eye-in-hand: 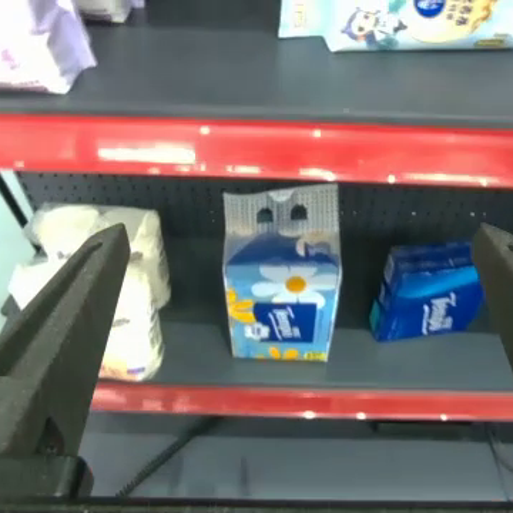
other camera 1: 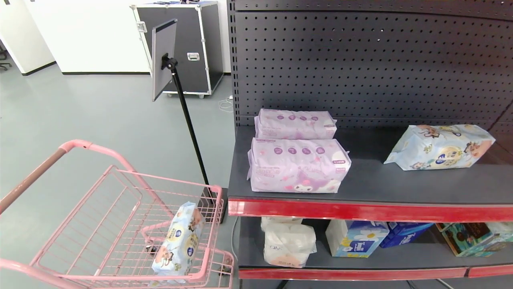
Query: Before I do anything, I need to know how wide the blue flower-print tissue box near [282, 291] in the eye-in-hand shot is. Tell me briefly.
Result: Looks like 13.2 cm.
